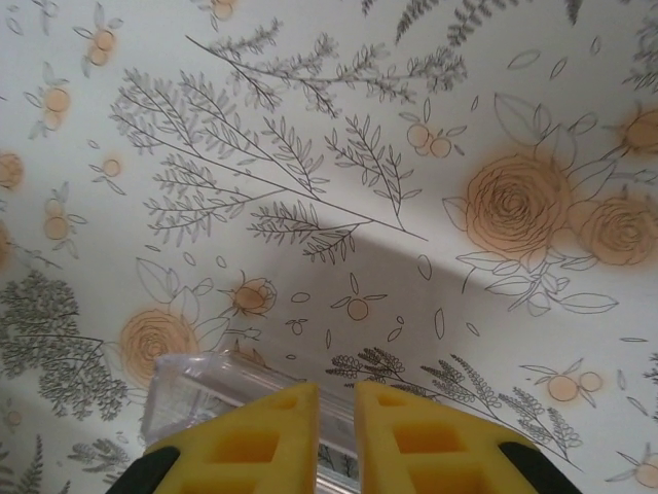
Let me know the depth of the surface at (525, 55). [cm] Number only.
15.7
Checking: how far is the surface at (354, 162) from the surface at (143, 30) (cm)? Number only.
11.4
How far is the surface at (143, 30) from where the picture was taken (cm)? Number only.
18.0
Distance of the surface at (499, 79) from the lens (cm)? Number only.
15.9
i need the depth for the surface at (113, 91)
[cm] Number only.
18.5
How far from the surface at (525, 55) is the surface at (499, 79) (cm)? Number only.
1.3
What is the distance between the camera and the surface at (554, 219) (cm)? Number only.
15.9
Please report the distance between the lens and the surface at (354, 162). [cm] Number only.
17.0
